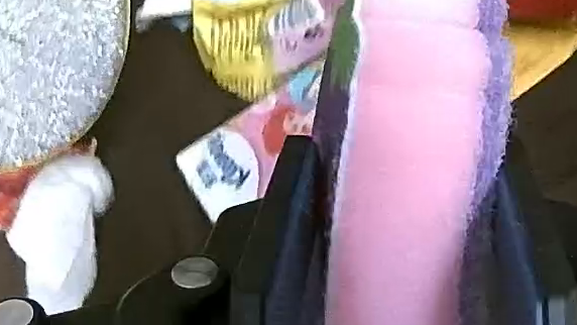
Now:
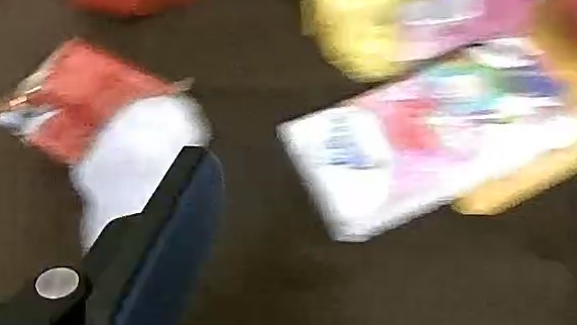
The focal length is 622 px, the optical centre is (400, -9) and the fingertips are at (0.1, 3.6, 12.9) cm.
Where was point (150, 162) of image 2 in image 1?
[66, 214]
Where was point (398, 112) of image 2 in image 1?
[268, 122]
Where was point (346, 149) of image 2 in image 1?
[223, 166]
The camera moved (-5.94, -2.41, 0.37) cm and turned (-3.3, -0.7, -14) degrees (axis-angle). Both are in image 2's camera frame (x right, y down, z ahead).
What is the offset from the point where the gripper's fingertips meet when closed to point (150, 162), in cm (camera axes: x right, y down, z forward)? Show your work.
Same point in image 1: (66, 214)
Lens distortion: too large to triangulate
Depth ≈ 22.6 cm
Right of the camera ≈ -9.9 cm
Down from the camera ≈ 6.8 cm
From the fingertips = (right, down, depth) − fingertips = (-9.9, 6.8, 22.6) − (0.1, 3.6, 12.9) = (-10.0, 3.2, 9.7) cm
Between the fingers? no
